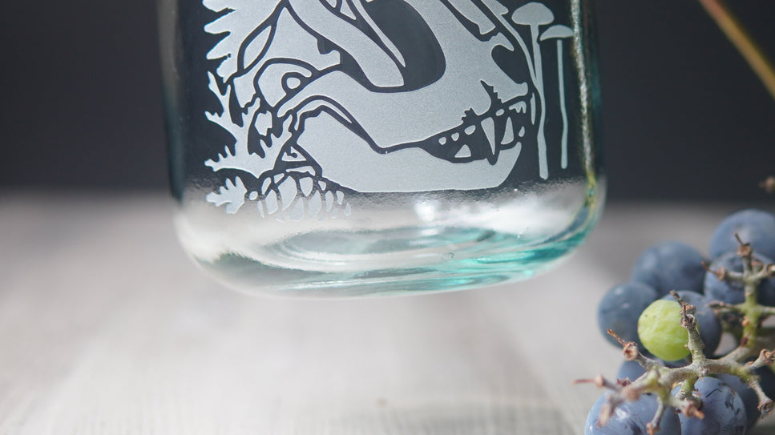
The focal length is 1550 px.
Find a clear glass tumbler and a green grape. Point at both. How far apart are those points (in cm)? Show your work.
Clear glass tumbler: at (377, 43), depth ~ 27.4 cm
Green grape: at (663, 331), depth ~ 27.3 cm
Difference in the image plane ~ 7.1 cm
Depth difference = 27.4 - 27.3 = 0.1 cm
Total distance = sqrt(difference in the image plane**2 + depth difference**2) = sqrt(7.1**2 + 0.1**2) = 7.1 cm
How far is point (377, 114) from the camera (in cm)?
27.4
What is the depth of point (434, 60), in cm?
27.5
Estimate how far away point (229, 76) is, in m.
0.28
